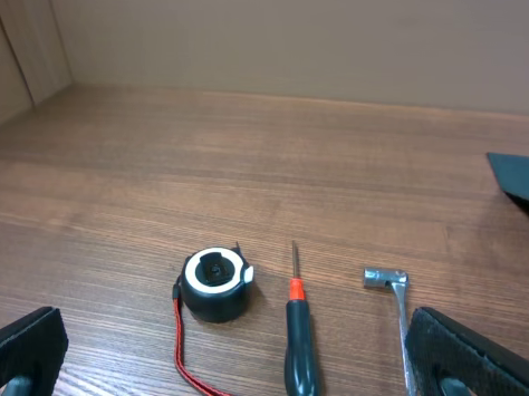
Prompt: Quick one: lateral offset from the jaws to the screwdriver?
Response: Right: 3.8 cm.

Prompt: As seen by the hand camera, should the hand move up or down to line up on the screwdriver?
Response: Down.

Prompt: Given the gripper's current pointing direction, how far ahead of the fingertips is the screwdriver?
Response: Approximately 7.8 cm.

